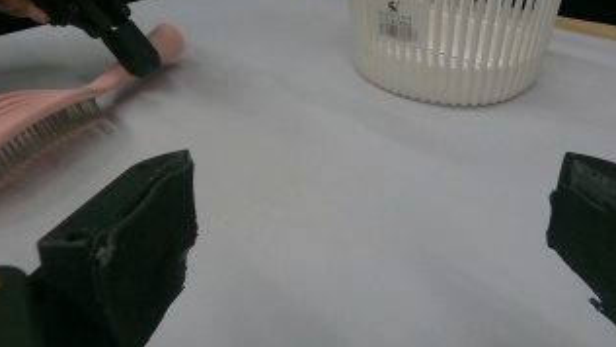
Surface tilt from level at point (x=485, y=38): 85 degrees
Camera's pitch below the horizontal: 39 degrees
